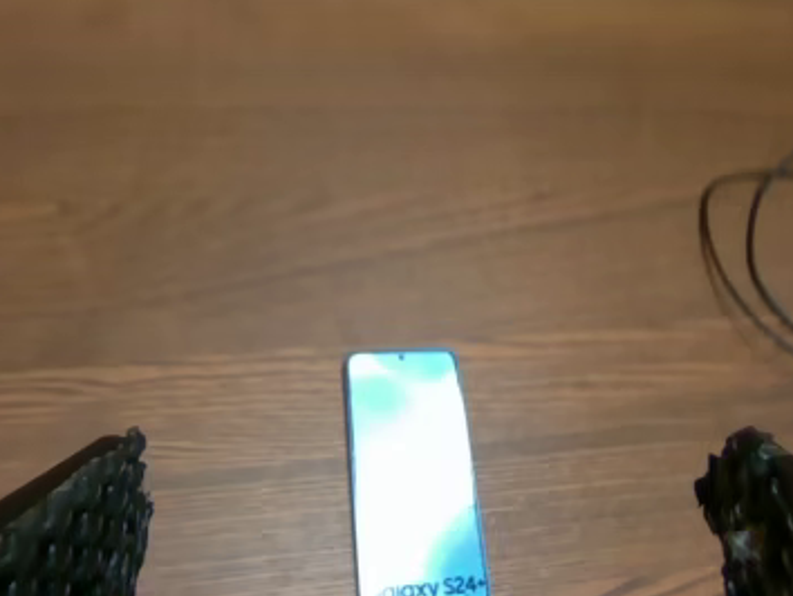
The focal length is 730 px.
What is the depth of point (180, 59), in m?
0.592
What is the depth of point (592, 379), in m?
0.512
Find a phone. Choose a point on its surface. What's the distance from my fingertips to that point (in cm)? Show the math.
Where the fingertips would meet: at (400, 476), depth ≈ 9.5 cm
Phone: at (422, 576), depth ≈ 41.9 cm
Ahead = object depth - fingertip depth = 41.9 - 9.5 = 32.4 cm
Right of the fingertips ≈ 0.9 cm
Down from the fingertips ≈ 17.4 cm
Straight-line distance = sqrt(ahead^2 + right^2 + down^2) = sqrt(32.4^2 + 0.9^2 + 17.4^2) = 36.8 cm
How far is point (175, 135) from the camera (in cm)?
55.2
